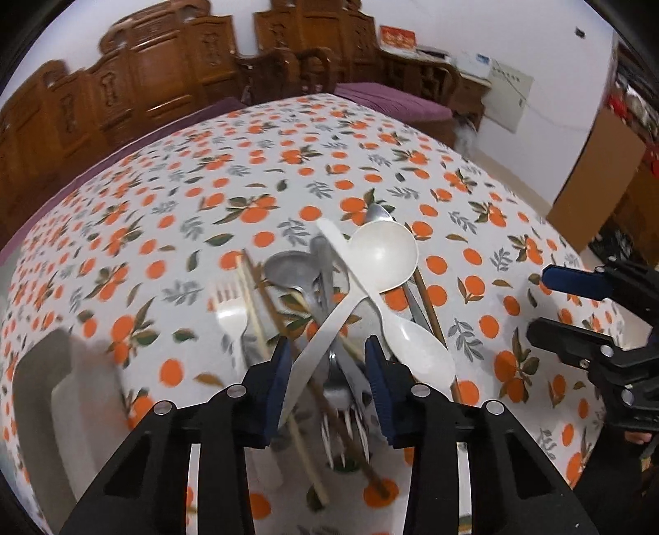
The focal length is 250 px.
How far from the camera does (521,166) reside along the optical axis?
1.152 meters

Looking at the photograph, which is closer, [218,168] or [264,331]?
[264,331]

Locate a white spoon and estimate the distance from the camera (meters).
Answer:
(412,346), 0.161 meters

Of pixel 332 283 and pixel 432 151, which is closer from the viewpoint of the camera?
pixel 332 283

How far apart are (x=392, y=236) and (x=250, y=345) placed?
13.6 centimetres

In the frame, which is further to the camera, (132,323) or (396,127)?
(396,127)

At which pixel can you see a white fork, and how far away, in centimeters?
[233,313], 17.6 centimeters

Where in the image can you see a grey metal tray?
(54,403)

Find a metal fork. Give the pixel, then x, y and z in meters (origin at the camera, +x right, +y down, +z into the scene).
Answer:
[342, 408], at (0.008, 0.079, 0.142)

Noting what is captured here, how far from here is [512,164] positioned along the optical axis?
1.203m

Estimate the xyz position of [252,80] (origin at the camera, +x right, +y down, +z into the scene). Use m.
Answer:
(-0.289, -0.751, 0.701)

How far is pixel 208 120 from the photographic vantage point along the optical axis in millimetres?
425

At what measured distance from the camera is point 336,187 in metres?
0.266

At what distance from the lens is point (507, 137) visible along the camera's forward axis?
112.6 centimetres

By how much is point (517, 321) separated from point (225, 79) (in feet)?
4.150

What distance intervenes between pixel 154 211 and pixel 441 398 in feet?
1.075

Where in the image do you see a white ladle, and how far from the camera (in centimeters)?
[383,255], 19.4 centimeters

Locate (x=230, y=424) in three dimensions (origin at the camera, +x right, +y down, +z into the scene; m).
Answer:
(-0.029, 0.042, 0.061)

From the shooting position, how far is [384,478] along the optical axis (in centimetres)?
11.5

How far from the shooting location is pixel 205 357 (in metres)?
0.156

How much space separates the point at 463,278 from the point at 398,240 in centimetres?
7.0

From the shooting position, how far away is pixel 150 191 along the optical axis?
0.270 meters
